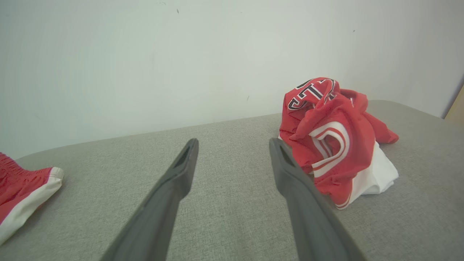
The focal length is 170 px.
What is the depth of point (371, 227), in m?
0.192
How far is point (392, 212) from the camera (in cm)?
20.6
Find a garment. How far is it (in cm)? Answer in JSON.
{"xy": [332, 133], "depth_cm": 19.2}
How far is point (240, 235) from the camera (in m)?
0.190
